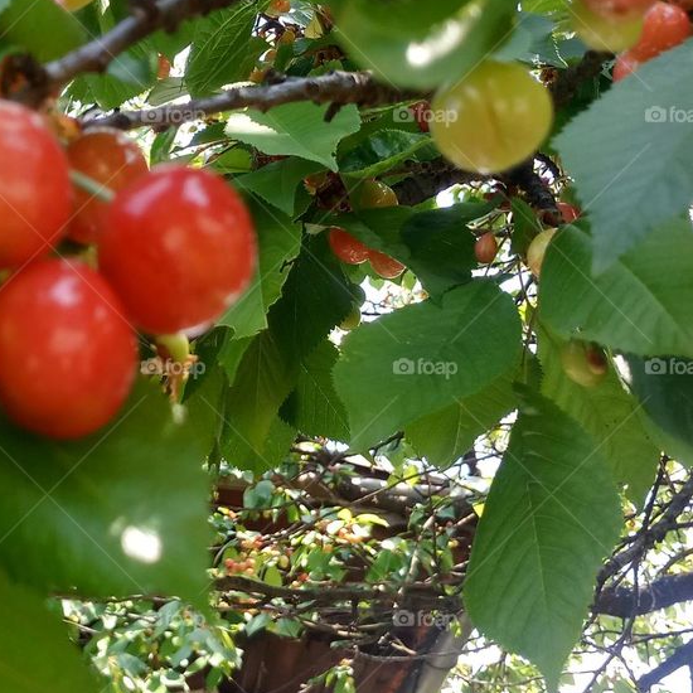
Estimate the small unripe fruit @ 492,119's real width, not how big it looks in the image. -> 19 millimeters.
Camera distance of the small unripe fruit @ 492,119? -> 234 millimeters.
